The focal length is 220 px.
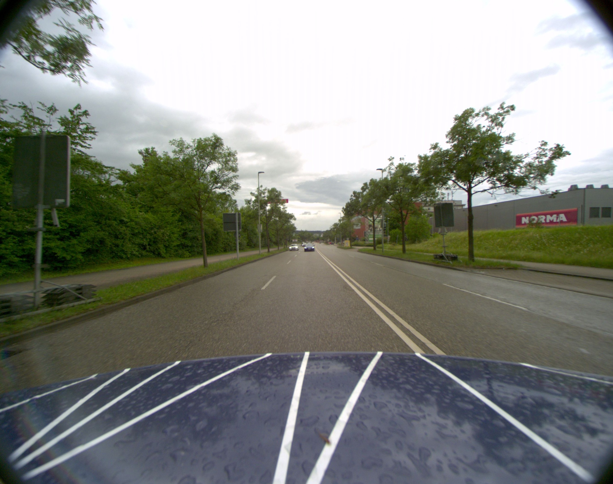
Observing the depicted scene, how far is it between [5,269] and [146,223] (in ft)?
35.5

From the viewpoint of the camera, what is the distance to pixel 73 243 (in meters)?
11.9

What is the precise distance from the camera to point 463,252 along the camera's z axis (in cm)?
1974

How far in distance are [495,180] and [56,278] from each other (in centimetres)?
2201

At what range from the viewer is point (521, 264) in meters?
13.2

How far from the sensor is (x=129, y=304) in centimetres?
608

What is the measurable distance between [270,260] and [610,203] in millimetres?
68779

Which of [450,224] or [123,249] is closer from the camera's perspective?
[450,224]

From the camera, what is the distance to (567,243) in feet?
47.4

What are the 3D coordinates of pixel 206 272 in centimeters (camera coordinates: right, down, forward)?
(-534, 148, 1135)

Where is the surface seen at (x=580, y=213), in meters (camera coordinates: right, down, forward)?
(55.14, -6.32, 43.52)

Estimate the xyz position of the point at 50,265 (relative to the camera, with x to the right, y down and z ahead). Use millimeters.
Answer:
(-13507, 1091, 11309)

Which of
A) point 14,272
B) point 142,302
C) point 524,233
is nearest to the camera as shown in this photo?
point 142,302

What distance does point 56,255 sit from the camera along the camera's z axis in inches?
442

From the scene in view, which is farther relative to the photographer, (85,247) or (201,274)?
(85,247)

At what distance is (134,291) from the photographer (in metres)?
7.15

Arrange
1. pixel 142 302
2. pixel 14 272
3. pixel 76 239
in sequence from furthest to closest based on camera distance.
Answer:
pixel 76 239 > pixel 14 272 > pixel 142 302

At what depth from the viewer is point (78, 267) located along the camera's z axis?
41.5 feet

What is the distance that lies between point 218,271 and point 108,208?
894cm

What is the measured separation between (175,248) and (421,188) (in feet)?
74.5

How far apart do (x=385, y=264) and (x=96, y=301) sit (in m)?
15.8

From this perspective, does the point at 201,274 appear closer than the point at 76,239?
Yes

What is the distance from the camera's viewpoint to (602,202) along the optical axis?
4331 cm
